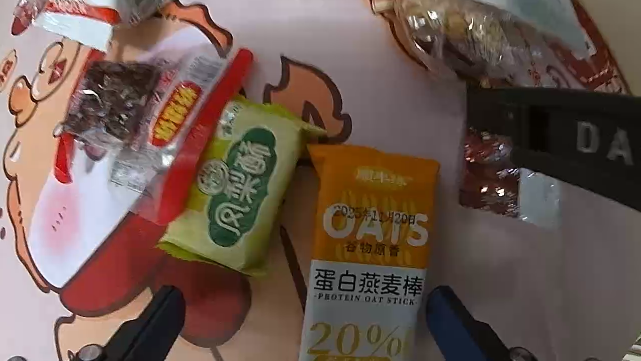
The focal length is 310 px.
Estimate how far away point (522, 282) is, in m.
0.12
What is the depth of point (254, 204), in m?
0.11
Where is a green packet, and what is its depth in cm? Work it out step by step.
Position in the image: (247, 165)
Opposite edges: (209, 261), (279, 106)
Apparent size = √((279 - 209)² + (261 - 106)²) = 170 px
Physical size ≈ 6.4 cm
Distance = focal length × physical size / apparent size = 310 × 6.4 / 170 = 11.7 cm
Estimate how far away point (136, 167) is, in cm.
11.0
